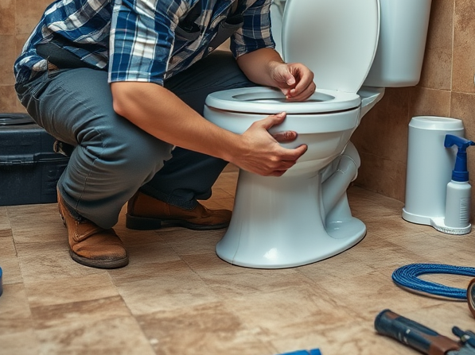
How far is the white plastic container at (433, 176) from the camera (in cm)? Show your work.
Opposite edges: (436, 115), (429, 225)
Real span: about 32.4 cm
Span in the image = sqrt((436 - 429)^2 + (225 - 115)^2) = 110 px
Focal length: about 710 px
Distance from the camera = focal length * real span / span in the image = 710 * 32.4 / 110 = 209.1 cm
